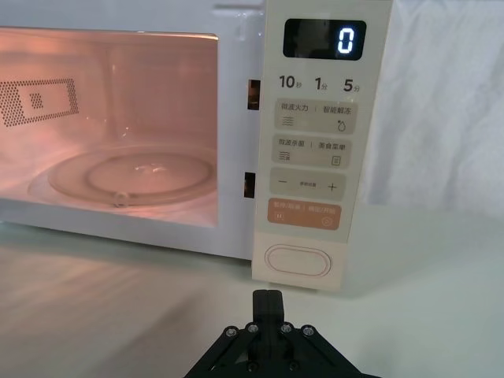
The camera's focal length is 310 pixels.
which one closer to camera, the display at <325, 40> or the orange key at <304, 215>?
the display
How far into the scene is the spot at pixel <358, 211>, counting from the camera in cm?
46.5 centimeters
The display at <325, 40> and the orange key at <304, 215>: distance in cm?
12.8 centimeters
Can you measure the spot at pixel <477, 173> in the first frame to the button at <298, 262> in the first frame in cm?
43.7 centimeters
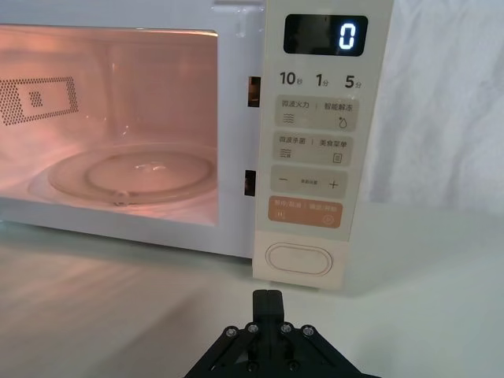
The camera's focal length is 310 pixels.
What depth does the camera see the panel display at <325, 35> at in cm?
20.0 centimeters
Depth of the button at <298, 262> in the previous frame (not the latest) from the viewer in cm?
27.0 centimeters
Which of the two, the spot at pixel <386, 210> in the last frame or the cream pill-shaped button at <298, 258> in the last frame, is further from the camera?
the spot at pixel <386, 210> in the last frame
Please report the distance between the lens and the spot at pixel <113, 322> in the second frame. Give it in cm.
24.8 centimeters
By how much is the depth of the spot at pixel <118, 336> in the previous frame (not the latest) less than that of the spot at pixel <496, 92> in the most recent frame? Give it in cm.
23.3 centimeters
